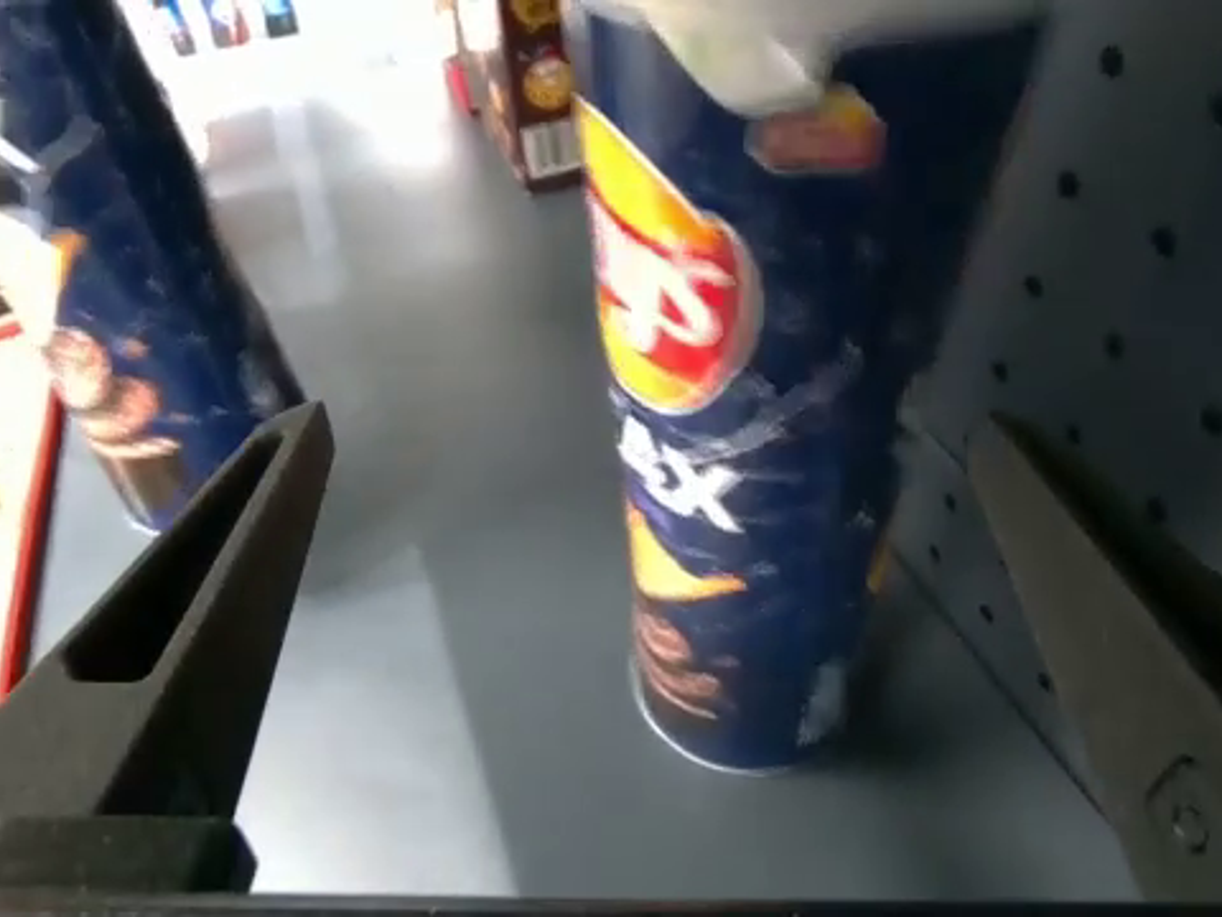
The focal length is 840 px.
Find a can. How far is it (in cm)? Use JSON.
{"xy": [110, 263], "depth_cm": 22.3}
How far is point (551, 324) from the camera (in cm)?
39.3
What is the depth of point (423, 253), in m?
0.441
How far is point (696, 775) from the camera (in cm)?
24.1
